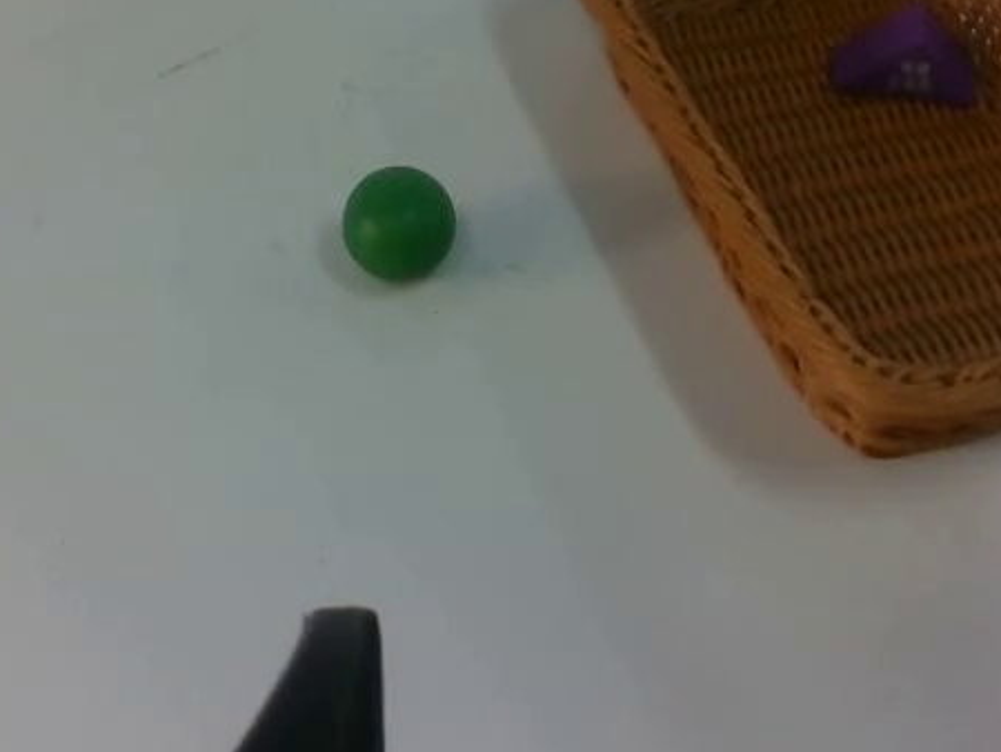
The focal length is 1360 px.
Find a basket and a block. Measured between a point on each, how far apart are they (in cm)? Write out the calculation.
Basket: pixel (699, 183), depth ≈ 50.0 cm
Block: pixel (906, 56), depth ≈ 58.1 cm
Gap across the image ≈ 12.2 cm
Depth gap = 58.1 - 50.0 = 8.1 cm
Total distance = √(gap across the image² + depth gap²) = √(12.2² + 8.1²) = 14.6 cm
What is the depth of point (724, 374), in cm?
50.8
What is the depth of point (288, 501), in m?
0.471
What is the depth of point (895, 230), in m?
0.546
